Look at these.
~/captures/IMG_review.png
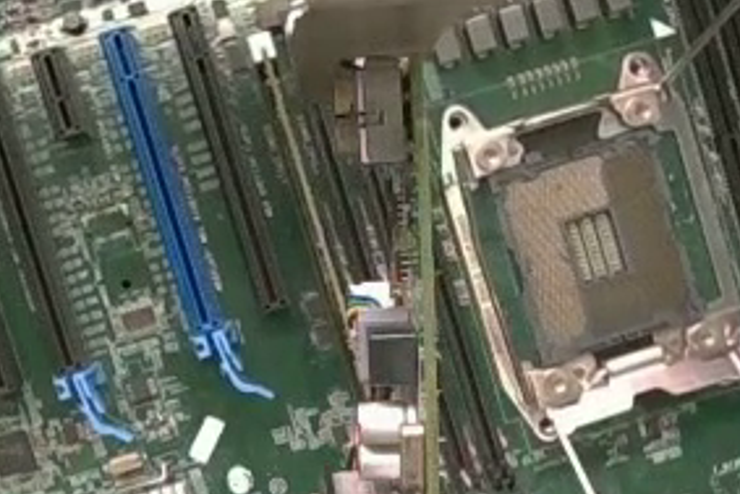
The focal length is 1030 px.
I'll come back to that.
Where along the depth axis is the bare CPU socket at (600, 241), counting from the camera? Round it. 0.30 m
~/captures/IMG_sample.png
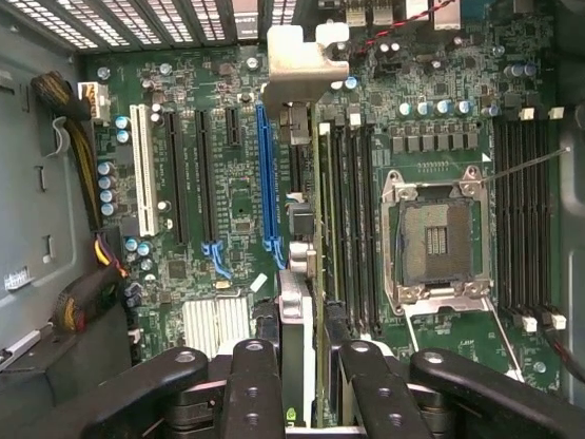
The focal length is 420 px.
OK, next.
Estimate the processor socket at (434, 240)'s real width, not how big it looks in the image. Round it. 0.08 m
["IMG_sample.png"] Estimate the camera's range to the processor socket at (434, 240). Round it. 0.29 m
